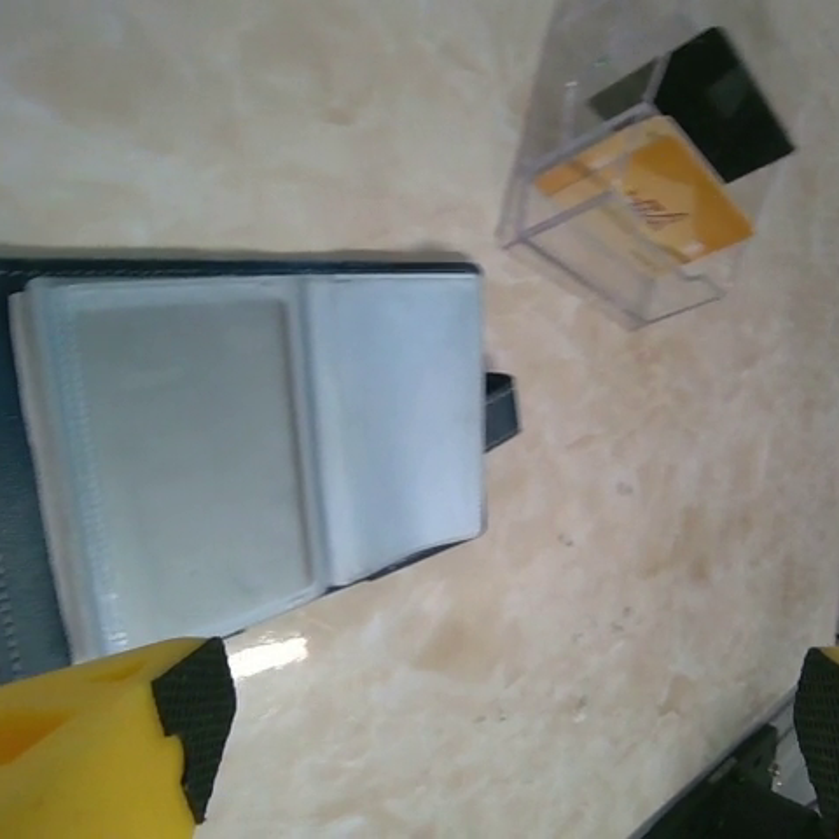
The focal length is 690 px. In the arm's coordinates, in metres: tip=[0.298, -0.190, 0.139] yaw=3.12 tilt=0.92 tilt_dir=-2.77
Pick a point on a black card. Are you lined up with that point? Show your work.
Black card: at (717, 98)
Spot straight below the gripper: (151, 519)
Gap right in the picture ≈ 0.191 m
Gap up in the picture ≈ 0.133 m
Picture right, in the arm's axes = (cos(yaw), sin(yaw)) = (cos(3.12), sin(3.12)) = (-1.000, 0.022)
Picture up, in the arm's axes = (-sin(yaw), cos(yaw)) = (-0.022, -1.000)
Move = gap right × picture right + gap up × picture up = 0.191 × (-1.000, 0.022) + 0.133 × (-0.022, -1.000) = (-0.194, -0.129) m
Goal = tip + move = (0.298, -0.190) + (-0.194, -0.129) = (0.104, -0.319) m
Length of the move = √((-0.194)² + (-0.129)²) = 0.233 m
Lined up (within 0.02 m)? 0.233 ≥ 0.02, so no
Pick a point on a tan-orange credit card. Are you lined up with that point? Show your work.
Tan-orange credit card: at (661, 196)
Spot straight below the gripper: (151, 519)
Gap right in the picture ≈ 0.190 m
Gap up in the picture ≈ 0.099 m
Picture right, in the arm's axes = (cos(yaw), sin(yaw)) = (cos(3.12), sin(3.12)) = (-1.000, 0.022)
Picture up, in the arm's axes = (-sin(yaw), cos(yaw)) = (-0.022, -1.000)
Move = gap right × picture right + gap up × picture up = 0.190 × (-1.000, 0.022) + 0.099 × (-0.022, -1.000) = (-0.192, -0.095) m
Goal = tip + move = (0.298, -0.190) + (-0.192, -0.095) = (0.106, -0.285) m
Length of the move = √((-0.192)² + (-0.095)²) = 0.214 m
Lined up (within 0.02 m)? 0.214 ≥ 0.02, so no
